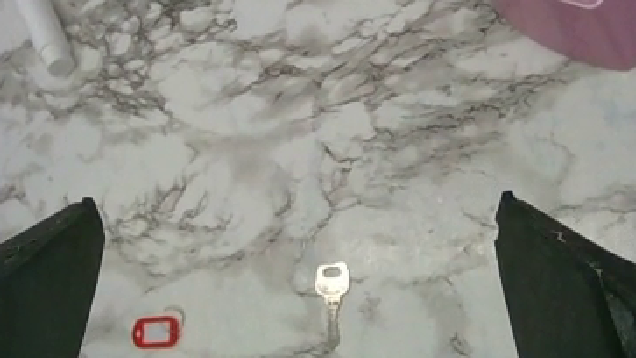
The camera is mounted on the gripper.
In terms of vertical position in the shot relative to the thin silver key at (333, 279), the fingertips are further up.
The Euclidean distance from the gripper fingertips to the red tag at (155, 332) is 15.8 inches.
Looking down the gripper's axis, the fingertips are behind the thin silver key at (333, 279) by 5.1 inches.
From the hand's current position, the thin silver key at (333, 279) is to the right.
